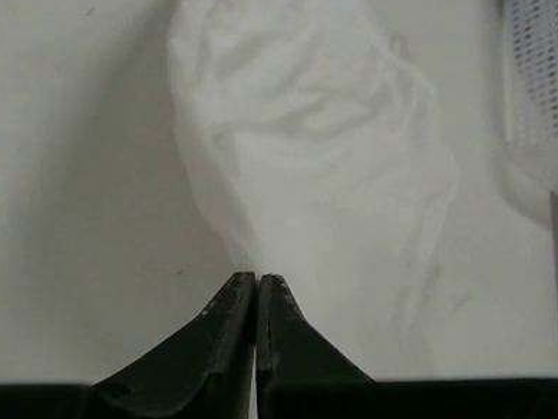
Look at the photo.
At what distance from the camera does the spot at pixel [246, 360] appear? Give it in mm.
Maybe 113 millimeters.
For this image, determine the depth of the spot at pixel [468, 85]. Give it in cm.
That's 61.9 centimeters.
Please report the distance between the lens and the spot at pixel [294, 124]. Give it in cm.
Looks like 38.3 centimeters.
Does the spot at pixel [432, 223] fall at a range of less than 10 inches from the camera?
no
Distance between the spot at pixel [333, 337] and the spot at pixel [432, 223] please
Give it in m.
0.181 meters or so.
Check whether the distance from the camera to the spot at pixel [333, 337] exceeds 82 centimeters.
no
